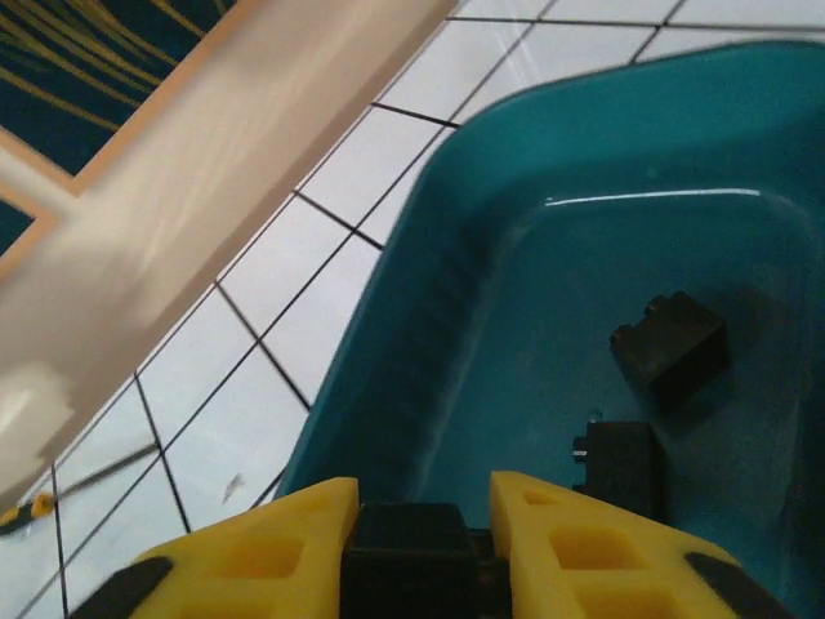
1. gripper axis vs the teal tub at pixel (x=426, y=297): inside 4 centimetres?
yes
2. What forward distance along the gripper's axis separates the fingertips from the teal tub at pixel (x=426, y=297)? Give it in cm.
14.2
3. Say how far the tool tip is from the small black brick at pixel (x=406, y=553). Give it in cm.
3.0
